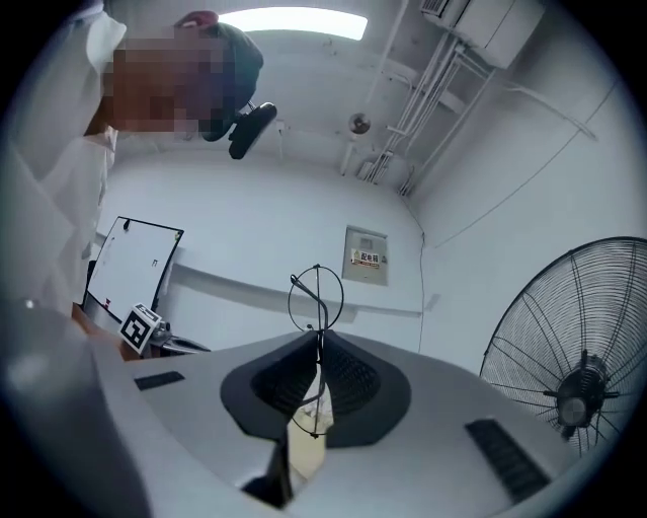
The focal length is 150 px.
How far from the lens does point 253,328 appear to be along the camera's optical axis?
110.3 centimetres

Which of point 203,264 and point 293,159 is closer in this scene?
point 203,264

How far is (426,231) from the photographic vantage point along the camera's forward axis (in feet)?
5.069

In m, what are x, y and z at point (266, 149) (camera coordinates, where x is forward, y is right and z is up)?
(1.645, -0.729, 1.396)

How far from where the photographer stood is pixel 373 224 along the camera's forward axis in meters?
1.560

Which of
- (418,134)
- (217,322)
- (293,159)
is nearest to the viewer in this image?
(217,322)

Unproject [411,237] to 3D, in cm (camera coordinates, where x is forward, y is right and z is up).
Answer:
(159.2, 100.4, 24.1)

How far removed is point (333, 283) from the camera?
1.237 m

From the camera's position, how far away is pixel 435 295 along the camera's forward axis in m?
1.261

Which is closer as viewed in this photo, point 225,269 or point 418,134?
point 225,269

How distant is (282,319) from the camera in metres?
1.179

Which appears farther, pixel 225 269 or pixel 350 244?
pixel 350 244

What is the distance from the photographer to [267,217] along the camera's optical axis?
1364mm

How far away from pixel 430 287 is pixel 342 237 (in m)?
0.995

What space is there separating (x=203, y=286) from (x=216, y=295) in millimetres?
156

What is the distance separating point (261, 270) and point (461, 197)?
191.4cm

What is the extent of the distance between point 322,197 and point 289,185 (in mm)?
400

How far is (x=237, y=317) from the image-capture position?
1.107 meters

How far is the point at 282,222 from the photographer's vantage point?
1.370 m

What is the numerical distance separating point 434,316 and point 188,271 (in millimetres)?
2292

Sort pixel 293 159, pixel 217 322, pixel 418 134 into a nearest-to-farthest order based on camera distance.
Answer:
pixel 217 322 < pixel 418 134 < pixel 293 159

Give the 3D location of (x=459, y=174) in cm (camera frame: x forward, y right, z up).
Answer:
(109.7, 134.6, 83.3)

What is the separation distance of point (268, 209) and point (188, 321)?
1.244m
